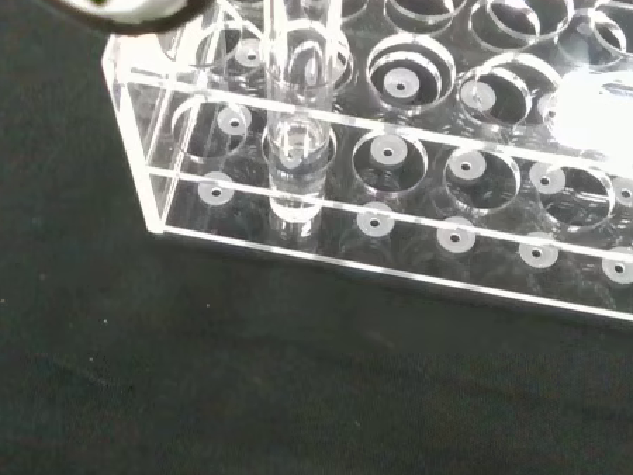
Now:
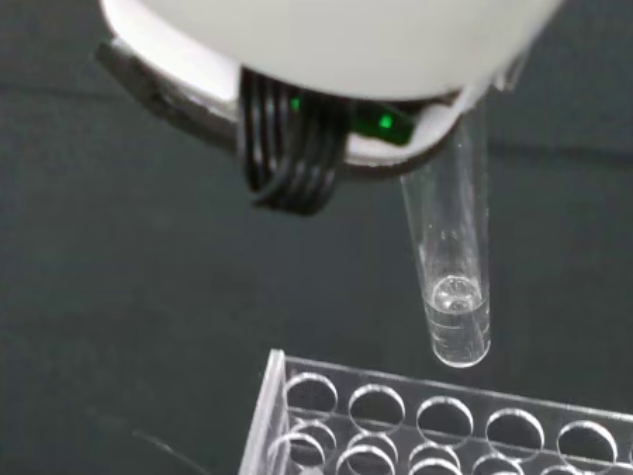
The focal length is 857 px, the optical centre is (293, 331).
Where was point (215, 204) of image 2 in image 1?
out of view
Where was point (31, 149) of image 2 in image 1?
out of view
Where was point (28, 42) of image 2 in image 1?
out of view
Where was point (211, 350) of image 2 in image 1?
out of view
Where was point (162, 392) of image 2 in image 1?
out of view
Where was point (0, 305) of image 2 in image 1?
out of view
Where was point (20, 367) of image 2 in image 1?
out of view
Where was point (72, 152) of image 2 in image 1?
out of view
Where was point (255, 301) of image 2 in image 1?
out of view
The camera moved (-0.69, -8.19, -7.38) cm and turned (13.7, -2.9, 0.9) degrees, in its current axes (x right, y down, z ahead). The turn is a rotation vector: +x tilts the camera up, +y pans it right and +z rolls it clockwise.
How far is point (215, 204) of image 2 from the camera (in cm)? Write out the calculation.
In image 1: out of view, so can't triangulate
Depth ≈ 45.5 cm
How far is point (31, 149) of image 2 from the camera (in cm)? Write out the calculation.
In image 1: out of view, so can't triangulate
Depth ≈ 48.1 cm
